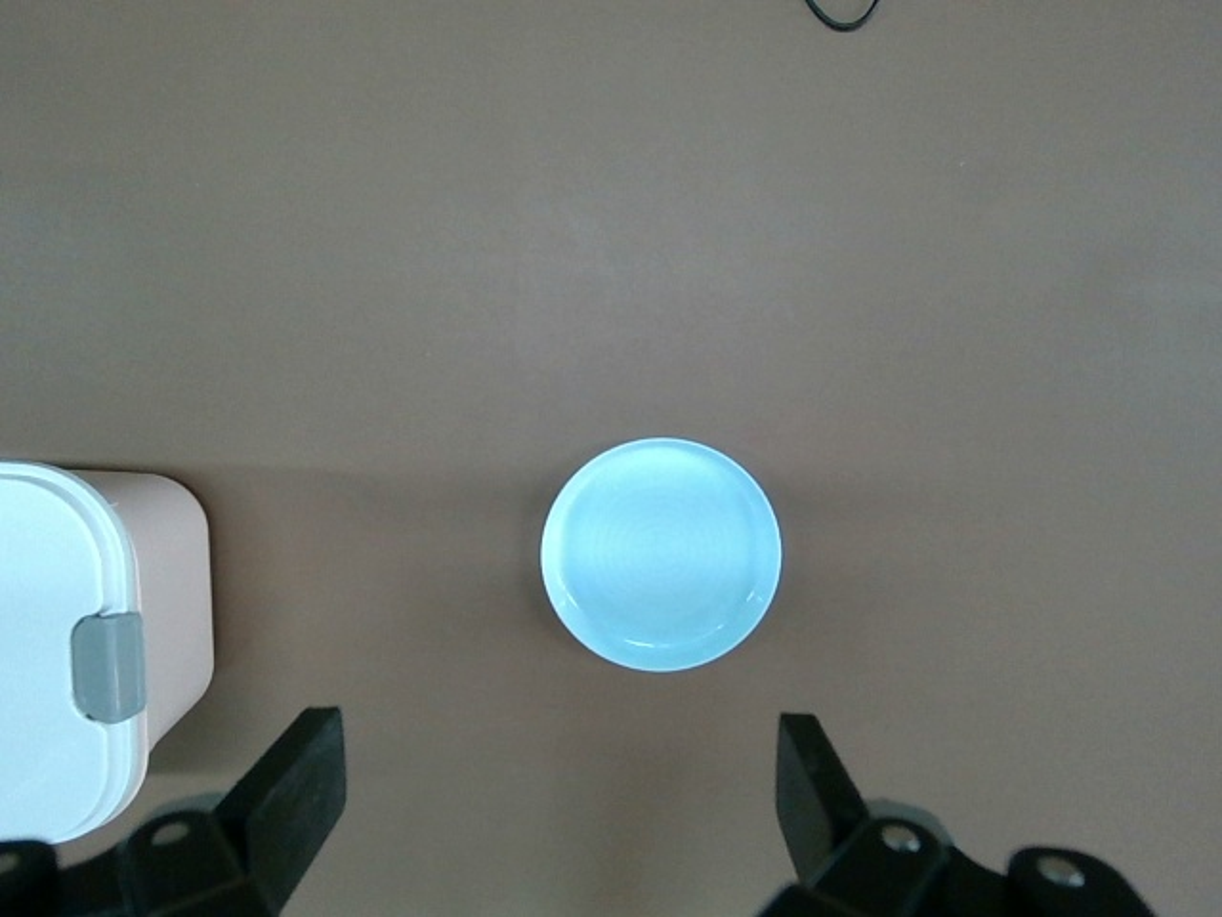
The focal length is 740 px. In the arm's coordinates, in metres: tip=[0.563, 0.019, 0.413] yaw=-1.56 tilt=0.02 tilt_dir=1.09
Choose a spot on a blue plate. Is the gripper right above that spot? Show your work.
Blue plate: pixel (659, 554)
Spot straight below the gripper: (606, 482)
Gap right in the image ≈ 0.041 m
Gap up in the image ≈ -0.058 m
Image right, in the arm's axes = (cos(yaw), sin(yaw)) = (cos(-1.56), sin(-1.56)) = (0.011, -1.000)
Image up, in the arm's axes = (-sin(yaw), cos(yaw)) = (1.000, 0.011)
Move = gap right · image right + gap up · image up = 0.041 · (0.011, -1.000) + (-0.058) · (1.000, 0.011) = (-0.058, -0.042) m
Target = tip + move = (0.563, 0.019) + (-0.058, -0.042) = (0.505, -0.023) m
Distance to move = √((-0.058)² + (-0.042)²) = 0.072 m
Lined up (within 0.02 m)? 0.072 ≥ 0.02, so no
